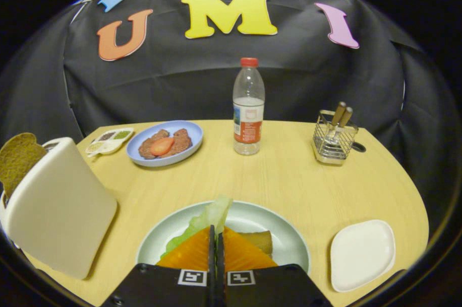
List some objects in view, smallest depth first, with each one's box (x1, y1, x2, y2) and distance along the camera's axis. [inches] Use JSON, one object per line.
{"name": "light green plate", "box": [136, 201, 310, 273], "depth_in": 6.4}
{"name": "plastic water bottle", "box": [233, 58, 265, 155], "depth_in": 11.2}
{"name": "metal wire basket", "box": [311, 110, 359, 166], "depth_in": 12.2}
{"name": "brown meat patty", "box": [138, 129, 169, 159], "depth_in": 15.3}
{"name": "brown meat patty", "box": [158, 128, 192, 158], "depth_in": 16.3}
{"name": "blue plate", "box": [126, 120, 203, 167], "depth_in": 17.7}

